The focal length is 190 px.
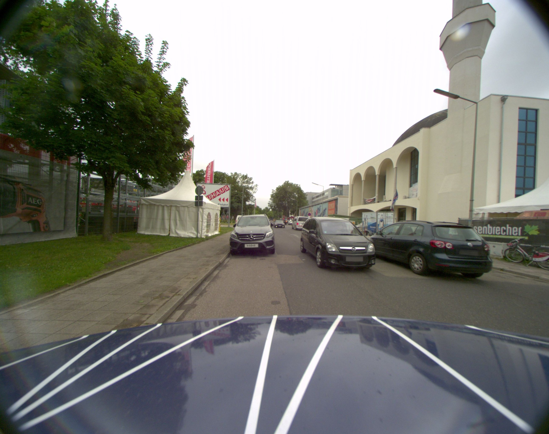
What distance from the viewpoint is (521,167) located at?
49.9 feet

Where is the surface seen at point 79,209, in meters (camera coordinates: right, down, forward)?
(-9.44, -0.45, 9.30)

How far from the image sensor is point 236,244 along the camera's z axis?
7721 mm

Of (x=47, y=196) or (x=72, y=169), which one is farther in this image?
(x=72, y=169)

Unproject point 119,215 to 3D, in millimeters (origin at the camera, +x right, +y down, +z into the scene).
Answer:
(-9717, -225, 11970)

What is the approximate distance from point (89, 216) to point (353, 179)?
3758cm

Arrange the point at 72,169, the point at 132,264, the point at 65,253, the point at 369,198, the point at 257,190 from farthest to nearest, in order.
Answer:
the point at 257,190, the point at 369,198, the point at 72,169, the point at 65,253, the point at 132,264

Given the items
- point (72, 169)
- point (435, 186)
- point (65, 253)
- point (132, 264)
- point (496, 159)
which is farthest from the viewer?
point (435, 186)

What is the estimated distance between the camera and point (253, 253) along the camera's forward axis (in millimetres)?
9150

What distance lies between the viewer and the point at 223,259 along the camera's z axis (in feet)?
24.5

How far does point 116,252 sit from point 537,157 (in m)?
28.4

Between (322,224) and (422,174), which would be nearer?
(322,224)

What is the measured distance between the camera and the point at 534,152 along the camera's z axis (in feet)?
50.0

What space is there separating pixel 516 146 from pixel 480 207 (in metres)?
5.30

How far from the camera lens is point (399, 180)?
26841mm

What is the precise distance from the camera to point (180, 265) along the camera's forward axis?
6.35 metres

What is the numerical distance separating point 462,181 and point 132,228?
26774 millimetres

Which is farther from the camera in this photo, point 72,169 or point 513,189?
point 513,189

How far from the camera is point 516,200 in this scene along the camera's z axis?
12.2 m

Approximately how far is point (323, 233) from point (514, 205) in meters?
12.8

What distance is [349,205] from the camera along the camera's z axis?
1487 inches

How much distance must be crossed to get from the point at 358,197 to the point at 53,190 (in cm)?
3923

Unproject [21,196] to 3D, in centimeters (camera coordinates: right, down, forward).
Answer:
(-930, -82, 705)
